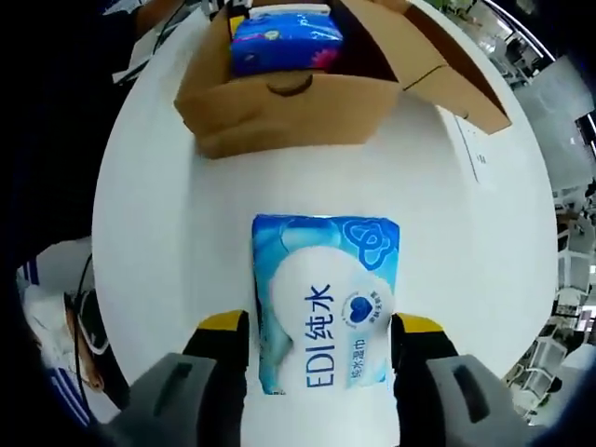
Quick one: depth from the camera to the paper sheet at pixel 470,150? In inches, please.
The depth is 8.3 inches.
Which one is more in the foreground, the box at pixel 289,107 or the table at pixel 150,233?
Going with the box.
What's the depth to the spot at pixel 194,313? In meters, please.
It's roughly 0.157 meters from the lens.
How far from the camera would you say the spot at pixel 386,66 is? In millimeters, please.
105 millimeters from the camera.
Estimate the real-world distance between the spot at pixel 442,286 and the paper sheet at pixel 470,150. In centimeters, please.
Somewhere around 21.0 centimeters.
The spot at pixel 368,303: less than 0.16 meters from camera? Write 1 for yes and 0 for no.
1
